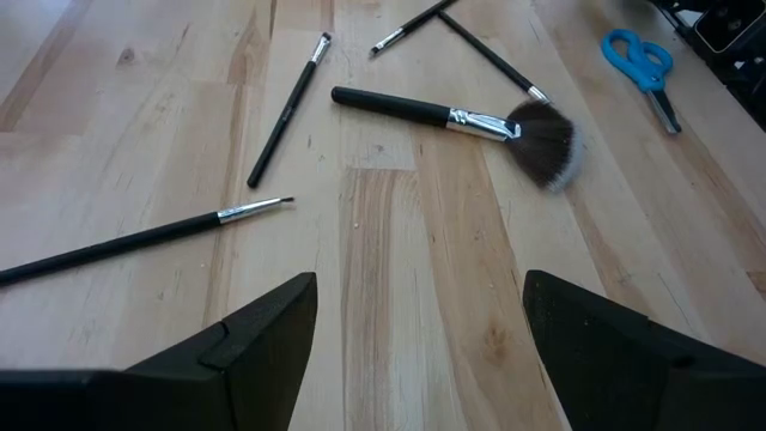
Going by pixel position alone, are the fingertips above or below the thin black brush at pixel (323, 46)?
Below

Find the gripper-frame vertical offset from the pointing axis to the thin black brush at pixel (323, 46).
Up 0.076 m

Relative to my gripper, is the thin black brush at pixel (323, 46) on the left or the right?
Left

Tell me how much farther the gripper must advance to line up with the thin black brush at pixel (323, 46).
0.185 m

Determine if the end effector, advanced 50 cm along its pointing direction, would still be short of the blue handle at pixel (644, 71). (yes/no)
No

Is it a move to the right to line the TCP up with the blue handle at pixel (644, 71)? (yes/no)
Yes

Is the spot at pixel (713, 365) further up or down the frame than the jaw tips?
Down

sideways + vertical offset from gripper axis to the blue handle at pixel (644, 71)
Right 0.186 m, then up 0.062 m

